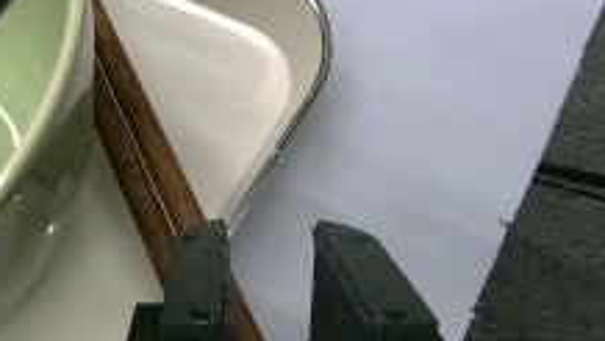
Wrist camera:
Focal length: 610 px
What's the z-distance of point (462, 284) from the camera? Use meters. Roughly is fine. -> 0.14
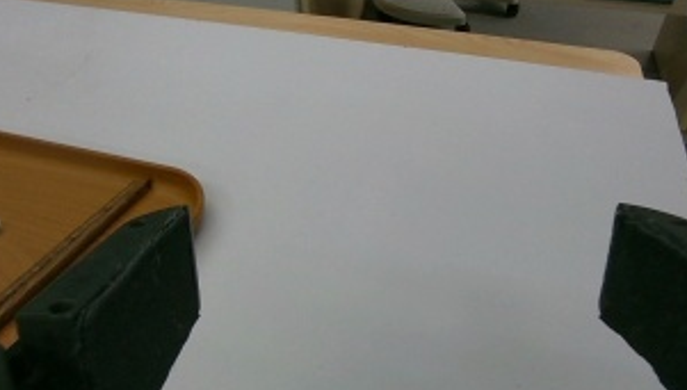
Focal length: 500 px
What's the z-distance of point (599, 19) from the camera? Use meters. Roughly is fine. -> 1.95
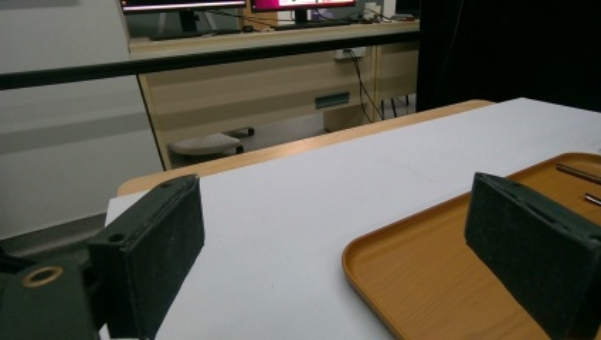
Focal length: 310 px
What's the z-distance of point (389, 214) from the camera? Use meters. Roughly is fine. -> 0.32
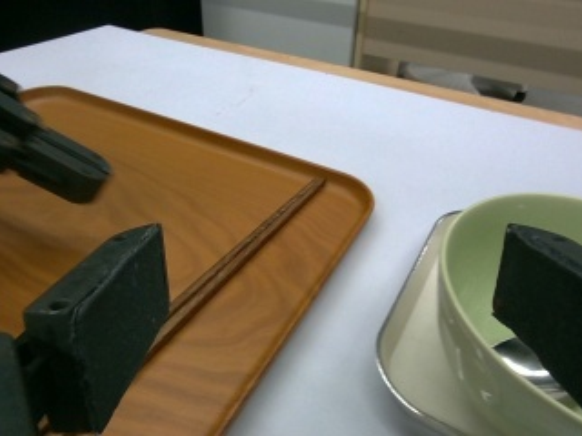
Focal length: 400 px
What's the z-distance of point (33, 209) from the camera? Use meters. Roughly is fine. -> 0.27
